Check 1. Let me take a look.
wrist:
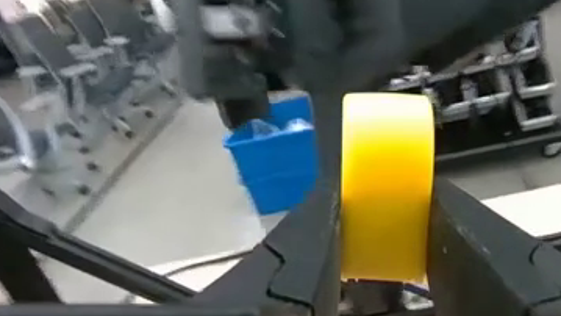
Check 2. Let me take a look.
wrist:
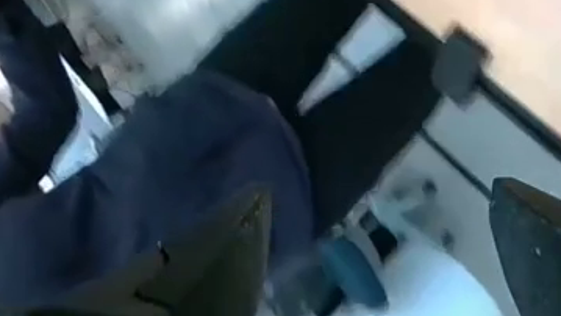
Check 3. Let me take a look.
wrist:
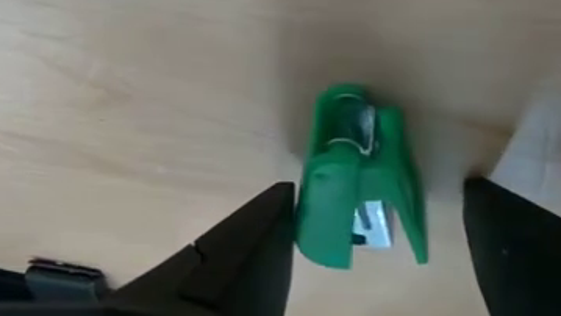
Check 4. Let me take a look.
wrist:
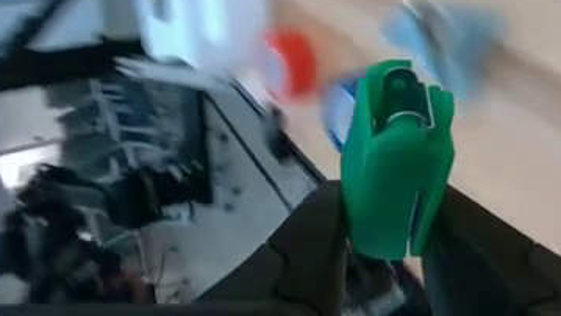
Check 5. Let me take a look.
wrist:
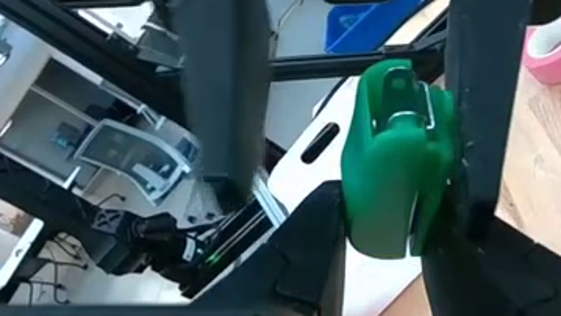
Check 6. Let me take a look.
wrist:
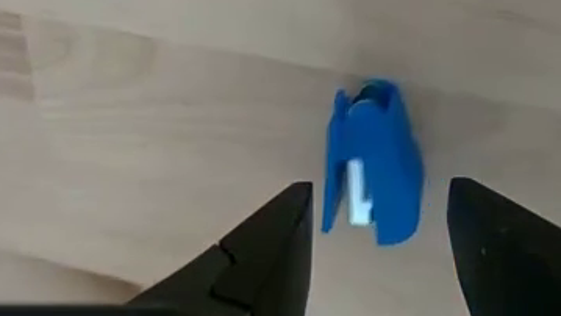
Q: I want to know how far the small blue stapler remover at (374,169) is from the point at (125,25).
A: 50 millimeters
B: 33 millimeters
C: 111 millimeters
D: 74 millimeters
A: D
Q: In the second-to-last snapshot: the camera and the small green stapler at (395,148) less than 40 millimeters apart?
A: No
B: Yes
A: A
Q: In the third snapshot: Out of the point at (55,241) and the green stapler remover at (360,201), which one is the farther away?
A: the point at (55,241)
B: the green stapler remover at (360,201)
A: A
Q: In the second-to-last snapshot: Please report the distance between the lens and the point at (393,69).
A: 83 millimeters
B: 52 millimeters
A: A
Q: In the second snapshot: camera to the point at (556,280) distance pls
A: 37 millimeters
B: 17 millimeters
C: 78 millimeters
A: C
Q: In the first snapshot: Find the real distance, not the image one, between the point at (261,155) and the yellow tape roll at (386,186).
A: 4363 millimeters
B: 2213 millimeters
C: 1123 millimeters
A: B
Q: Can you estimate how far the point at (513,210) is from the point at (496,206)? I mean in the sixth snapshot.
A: 3 millimeters
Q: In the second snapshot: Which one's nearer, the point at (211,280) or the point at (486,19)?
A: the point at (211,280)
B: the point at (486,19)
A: A
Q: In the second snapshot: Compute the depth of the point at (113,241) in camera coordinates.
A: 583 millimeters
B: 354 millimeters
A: A
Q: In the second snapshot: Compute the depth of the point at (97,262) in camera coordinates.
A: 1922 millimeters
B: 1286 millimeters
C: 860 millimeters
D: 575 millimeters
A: D
